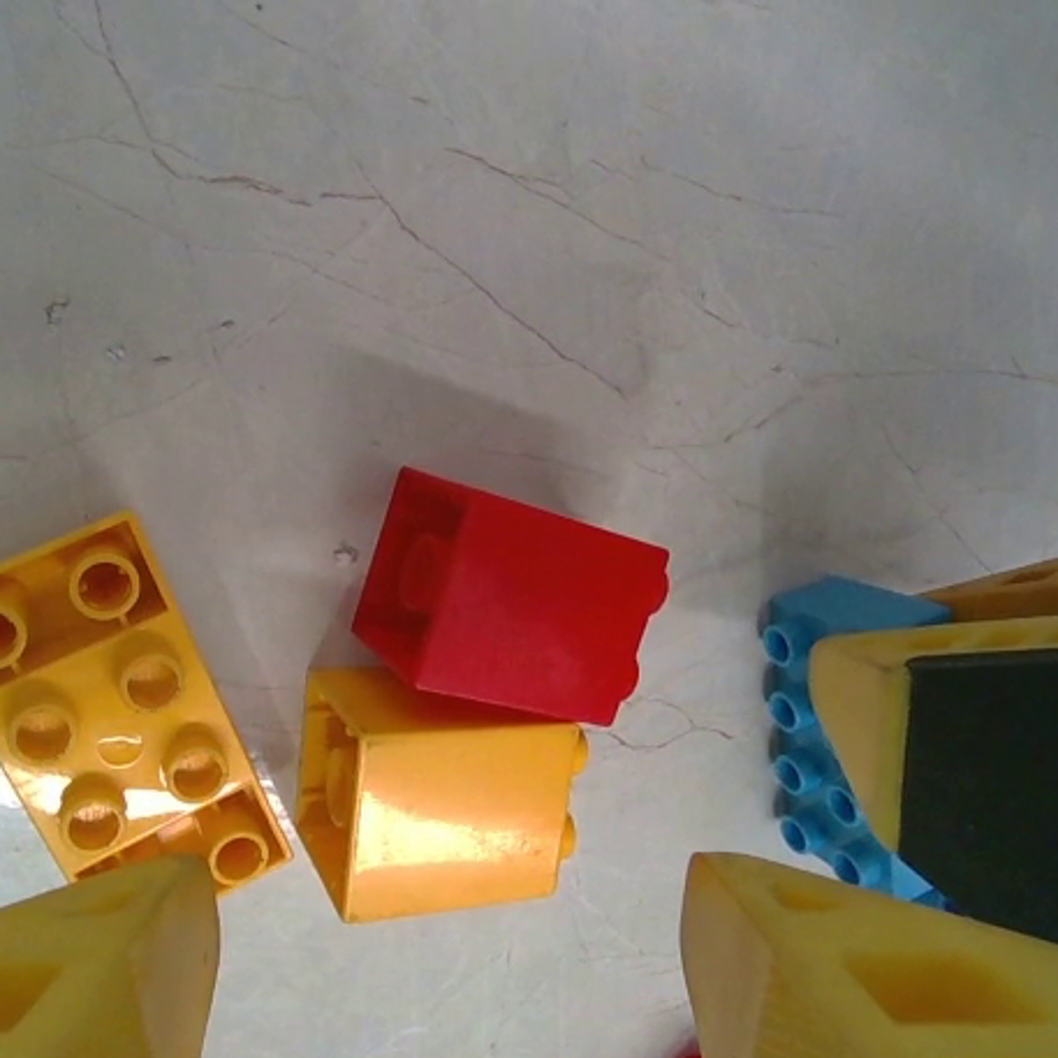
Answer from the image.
Suppose the image is rotated so its right edge becomes the top edge. Would the square yellow lego near <443, 811> be above or below the long yellow lego near <96, 698>?
=> Above.
If a crop box centered on the red lego near <512, 596> were slid until it was centered on the long yellow lego near <96, 698>, would it slide left or right?
=> Left.
